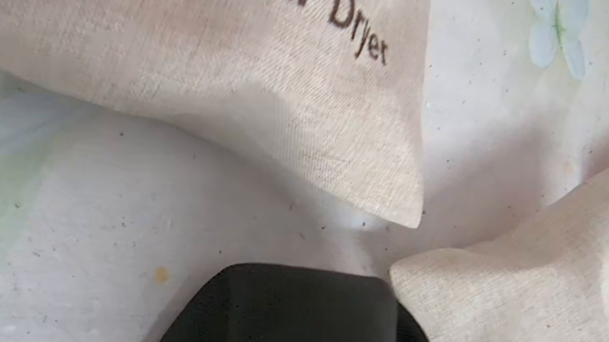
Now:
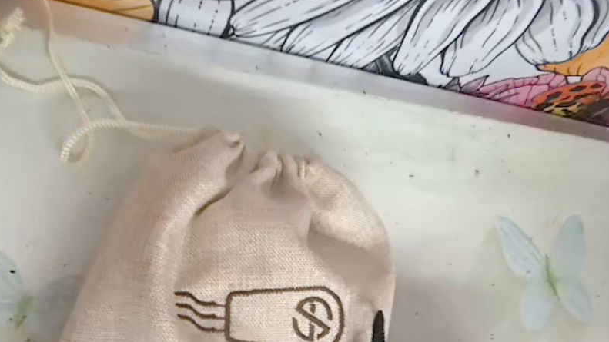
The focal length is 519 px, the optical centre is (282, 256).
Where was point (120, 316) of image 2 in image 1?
out of view
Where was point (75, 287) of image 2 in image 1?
out of view
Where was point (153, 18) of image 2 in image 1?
out of view
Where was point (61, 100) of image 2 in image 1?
out of view
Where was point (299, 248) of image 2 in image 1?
out of view
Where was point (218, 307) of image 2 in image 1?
out of view
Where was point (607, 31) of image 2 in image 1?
out of view
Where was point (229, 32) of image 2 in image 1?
out of view
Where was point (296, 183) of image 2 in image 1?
out of view
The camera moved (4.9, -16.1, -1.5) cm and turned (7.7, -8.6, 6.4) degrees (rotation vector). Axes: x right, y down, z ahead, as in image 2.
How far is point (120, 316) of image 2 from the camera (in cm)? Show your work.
Match in image 1: out of view, so can't triangulate
Estimated depth ≈ 20.0 cm
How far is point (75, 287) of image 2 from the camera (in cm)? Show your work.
Match in image 1: out of view, so can't triangulate
Estimated depth ≈ 25.0 cm
